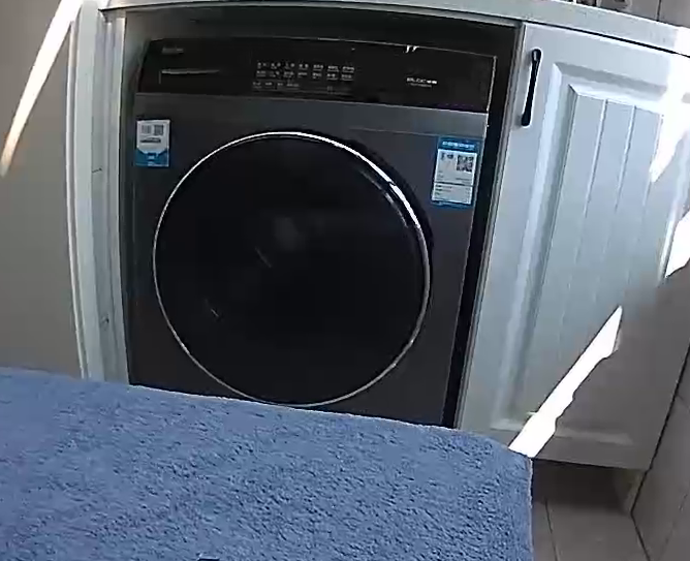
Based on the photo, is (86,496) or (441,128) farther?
(441,128)

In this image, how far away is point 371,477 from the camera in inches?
19.24

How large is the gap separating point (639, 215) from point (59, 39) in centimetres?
101.3

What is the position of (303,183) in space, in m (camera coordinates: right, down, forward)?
(-0.068, -0.156, 1.013)

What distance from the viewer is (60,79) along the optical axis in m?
0.96

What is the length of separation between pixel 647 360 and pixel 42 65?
1.19 meters

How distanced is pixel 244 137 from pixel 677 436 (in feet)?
3.04

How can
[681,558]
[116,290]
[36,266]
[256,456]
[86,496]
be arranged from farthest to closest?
[116,290]
[36,266]
[681,558]
[256,456]
[86,496]

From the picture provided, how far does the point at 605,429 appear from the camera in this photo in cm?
111.6

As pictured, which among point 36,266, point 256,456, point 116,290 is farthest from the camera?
point 116,290

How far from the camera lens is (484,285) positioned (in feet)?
3.49

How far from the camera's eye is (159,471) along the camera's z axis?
18.88 inches

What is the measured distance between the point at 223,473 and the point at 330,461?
8.8 cm

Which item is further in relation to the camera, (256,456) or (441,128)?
(441,128)

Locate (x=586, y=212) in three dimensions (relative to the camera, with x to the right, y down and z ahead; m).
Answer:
(0.393, -0.123, 1.003)

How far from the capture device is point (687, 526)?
912 millimetres

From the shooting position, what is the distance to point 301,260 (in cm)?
105.0

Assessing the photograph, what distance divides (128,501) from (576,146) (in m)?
0.85

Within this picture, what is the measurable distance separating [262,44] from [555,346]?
0.72 meters

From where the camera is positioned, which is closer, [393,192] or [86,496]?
[86,496]

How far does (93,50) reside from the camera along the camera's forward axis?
3.298ft

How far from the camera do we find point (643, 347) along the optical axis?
1055 mm

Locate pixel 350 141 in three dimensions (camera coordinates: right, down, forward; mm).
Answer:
(5, -220, 986)
